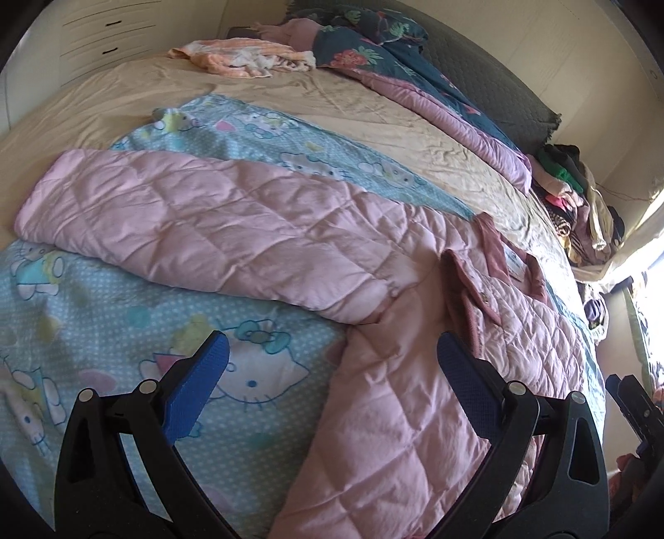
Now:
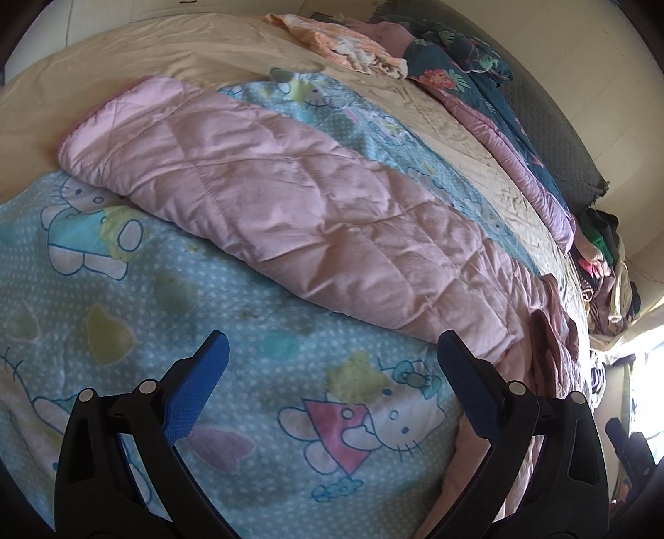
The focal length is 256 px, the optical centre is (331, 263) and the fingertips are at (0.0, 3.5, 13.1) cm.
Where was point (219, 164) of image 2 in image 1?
[95, 208]
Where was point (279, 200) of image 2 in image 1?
[126, 219]
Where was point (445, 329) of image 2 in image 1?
[261, 284]
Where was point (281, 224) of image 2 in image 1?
[129, 234]
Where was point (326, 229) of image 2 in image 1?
[161, 228]
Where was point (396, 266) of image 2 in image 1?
[209, 240]
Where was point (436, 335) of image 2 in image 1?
[251, 290]
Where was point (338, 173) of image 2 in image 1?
[180, 183]
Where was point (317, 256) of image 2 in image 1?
[150, 249]
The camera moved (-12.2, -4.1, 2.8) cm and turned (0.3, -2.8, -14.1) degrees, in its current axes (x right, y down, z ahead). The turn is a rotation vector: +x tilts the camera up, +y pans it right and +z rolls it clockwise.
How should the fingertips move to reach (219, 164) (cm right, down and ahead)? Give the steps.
In image 1: (95, 208)
Lens distortion: too large to triangulate
Estimated depth ≈ 13.9 cm
Right of the camera ≈ -6.9 cm
Down from the camera ≈ -6.1 cm
Offset = (right, down, depth) - fingertips = (-6.9, -6.1, 13.9) - (0.0, 3.5, 13.1) = (-6.9, -9.6, 0.8) cm
Between the fingers? no
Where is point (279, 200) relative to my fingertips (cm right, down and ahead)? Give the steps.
In image 1: (126, 219)
Lens distortion: too large to triangulate
Estimated depth ≈ 14.9 cm
Right of the camera ≈ -3.1 cm
Down from the camera ≈ -3.8 cm
Offset = (right, down, depth) - fingertips = (-3.1, -3.8, 14.9) - (0.0, 3.5, 13.1) = (-3.1, -7.3, 1.8) cm
Between the fingers? no
